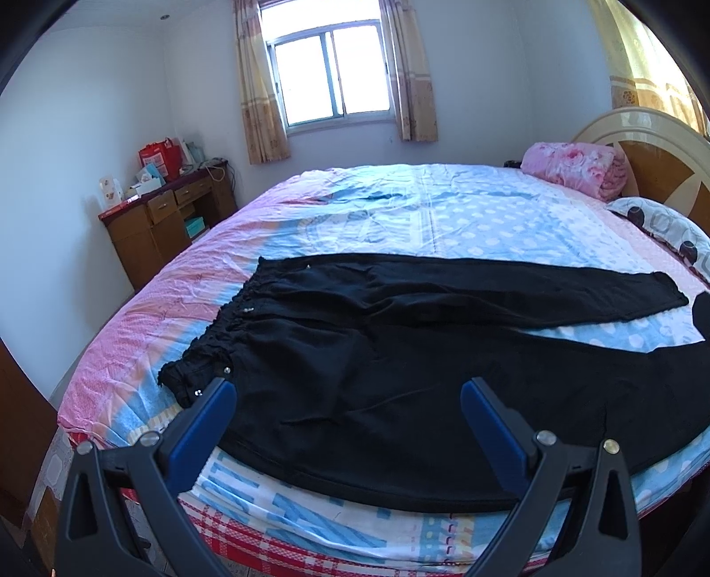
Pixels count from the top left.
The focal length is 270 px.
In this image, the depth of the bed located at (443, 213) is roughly 65.5 cm.
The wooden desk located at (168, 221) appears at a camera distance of 156.5 cm.
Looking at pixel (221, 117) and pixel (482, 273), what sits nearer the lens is pixel (482, 273).
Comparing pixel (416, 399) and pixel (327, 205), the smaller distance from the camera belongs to pixel (416, 399).
